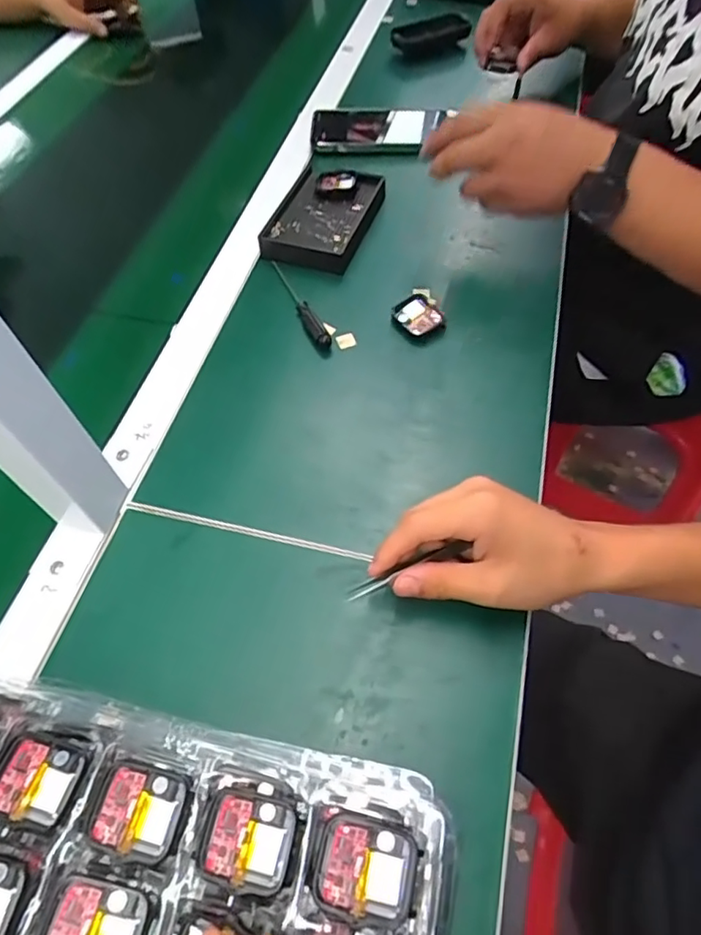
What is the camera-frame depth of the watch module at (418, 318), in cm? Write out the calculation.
Edge pixels: (402, 300), (431, 336)
Real size across the line of sight ~ 4.2 cm
Apparent size = sqrt((431 - 402)**2 + (336 - 300)**2) = 46 px
Focal length ~ 580 px
Distance from the camera = focal length * real size / apparent size = 580 * 4.2 / 46 = 53.0 cm
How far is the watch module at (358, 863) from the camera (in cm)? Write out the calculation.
Edge pixels: (356, 815), (356, 928)
Real size across the line of sight ~ 5.0 cm
Apparent size = 928 - 815 = 113 px
Distance from the camera = focal length * real size / apparent size = 580 * 5.0 / 113 = 25.7 cm
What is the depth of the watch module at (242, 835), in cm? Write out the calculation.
Edge pixels: (260, 793), (236, 888)
Real size across the line of sight ~ 4.5 cm
Apparent size = sqrt((260 - 236)**2 + (888 - 793)**2) = 98 px
Distance from the camera = focal length * real size / apparent size = 580 * 4.5 / 98 = 26.6 cm
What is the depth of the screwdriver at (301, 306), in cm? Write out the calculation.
Edge pixels: (272, 260), (329, 352)
Real size across the line of sight ~ 10.1 cm
Apparent size = sqrt((329 - 272)**2 + (352 - 260)**2) = 108 px
Distance from the camera = focal length * real size / apparent size = 580 * 10.1 / 108 = 54.2 cm
